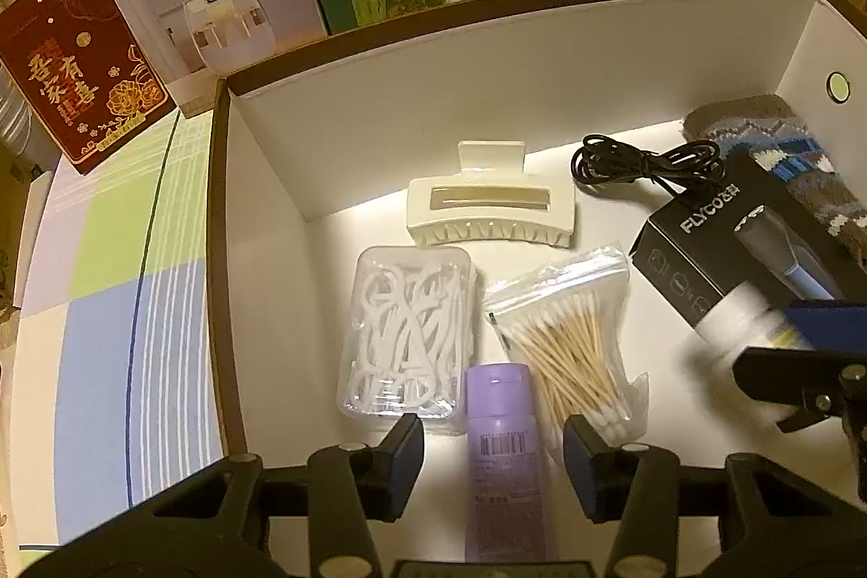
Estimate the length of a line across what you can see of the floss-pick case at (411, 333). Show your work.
True size: about 6.3 cm
Edge pixels: (349, 324), (480, 343)
Apparent size = sqrt((480 - 349)^2 + (343 - 324)^2) = 132 px
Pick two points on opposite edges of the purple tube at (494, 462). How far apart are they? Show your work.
True size: about 3.2 cm
Edge pixels: (467, 463), (544, 462)
Apparent size = sqrt((544 - 467)^2 + (463 - 462)^2) = 77 px
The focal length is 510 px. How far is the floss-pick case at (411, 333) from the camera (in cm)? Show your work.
Depth = focal length * true size / apparent size = 510 * 6.3 / 132 = 24.3 cm
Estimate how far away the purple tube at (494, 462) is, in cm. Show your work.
Depth = focal length * true size / apparent size = 510 * 3.2 / 77 = 21.2 cm
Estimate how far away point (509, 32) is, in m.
0.209
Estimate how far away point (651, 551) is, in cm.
6.3
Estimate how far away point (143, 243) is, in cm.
28.5
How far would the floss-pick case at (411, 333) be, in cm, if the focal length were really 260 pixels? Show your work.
Depth = focal length * true size / apparent size = 260 * 6.3 / 132 = 12.4 cm
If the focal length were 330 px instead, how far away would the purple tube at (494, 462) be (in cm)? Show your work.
Depth = focal length * true size / apparent size = 330 * 3.2 / 77 = 13.7 cm
